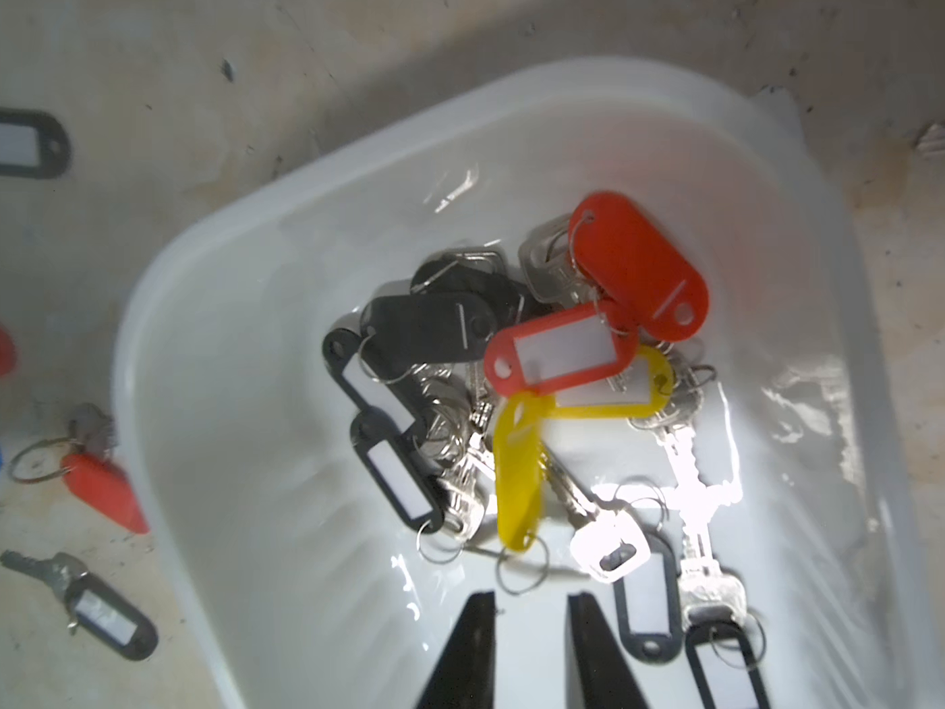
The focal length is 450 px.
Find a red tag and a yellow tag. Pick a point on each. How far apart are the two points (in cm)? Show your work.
Red tag: at (625, 256), depth: about 13.2 cm
Yellow tag: at (517, 436), depth: about 13.4 cm
Difference in the image plane: about 5.8 cm
Depth difference = 13.4 - 13.2 = 0.2 cm
Distance = sqrt(difference in the image plane^2 + depth difference^2) = sqrt(5.8^2 + 0.2^2) = 5.8 cm
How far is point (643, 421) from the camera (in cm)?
14.7
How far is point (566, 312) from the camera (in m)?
0.136
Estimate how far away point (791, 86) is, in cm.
12.4
